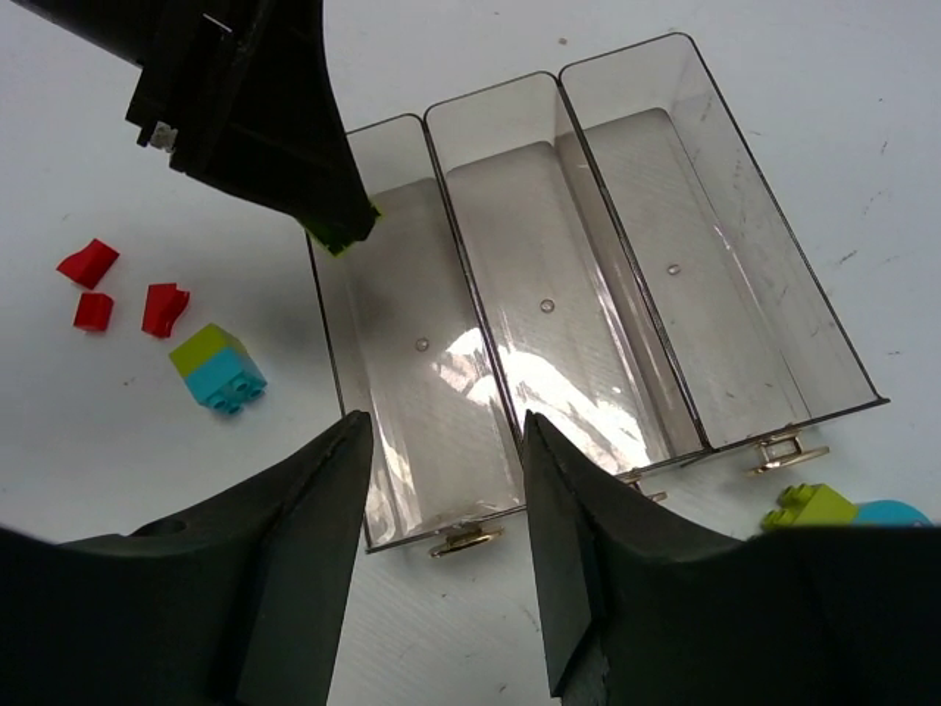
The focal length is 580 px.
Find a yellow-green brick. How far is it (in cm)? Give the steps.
Location: (210, 339)
Edges: (170, 359), (236, 338)
Size in pixels = √((236 − 170)² + (359 − 338)²) = 69 px
Real size ≈ 3.8 cm
Depth = focal length × real size / size in pixels = 580 × 3.8 / 69 = 31.9 cm
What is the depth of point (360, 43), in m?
0.423
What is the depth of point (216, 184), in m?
0.212
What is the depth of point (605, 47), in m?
0.397
